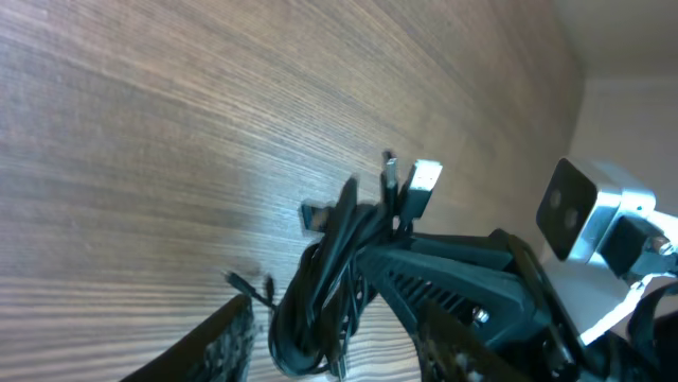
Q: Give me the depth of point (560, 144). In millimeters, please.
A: 747 millimeters
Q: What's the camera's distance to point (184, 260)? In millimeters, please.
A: 247 millimeters
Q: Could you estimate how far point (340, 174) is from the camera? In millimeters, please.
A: 332 millimeters
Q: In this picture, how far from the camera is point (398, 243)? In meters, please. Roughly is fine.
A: 0.18 meters
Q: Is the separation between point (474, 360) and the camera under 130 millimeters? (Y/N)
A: Y
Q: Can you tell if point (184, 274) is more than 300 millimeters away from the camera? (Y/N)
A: N
